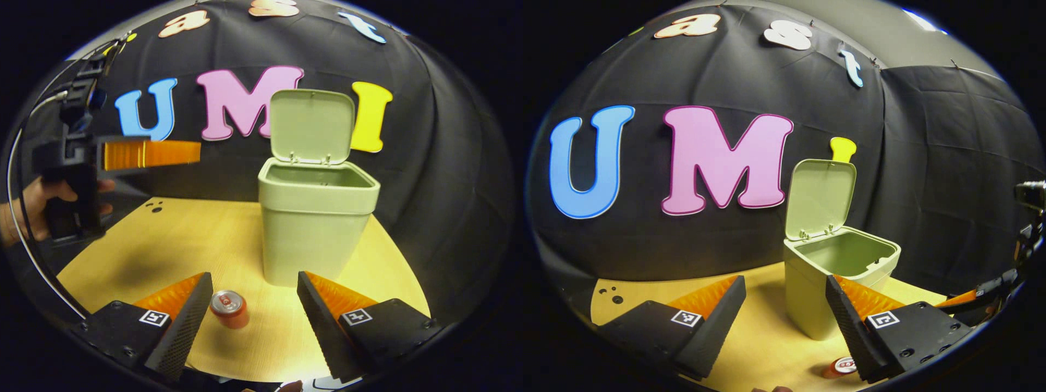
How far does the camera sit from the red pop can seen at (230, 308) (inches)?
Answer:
8.2 inches
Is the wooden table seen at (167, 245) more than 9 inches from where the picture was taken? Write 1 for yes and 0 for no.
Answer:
1
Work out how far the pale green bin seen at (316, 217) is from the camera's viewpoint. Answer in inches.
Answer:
10.1 inches
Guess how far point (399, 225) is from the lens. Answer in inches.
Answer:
25.5 inches
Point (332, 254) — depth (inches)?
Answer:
11.5 inches
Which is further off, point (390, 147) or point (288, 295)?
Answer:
Point (390, 147)
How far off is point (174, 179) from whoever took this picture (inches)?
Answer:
29.0 inches
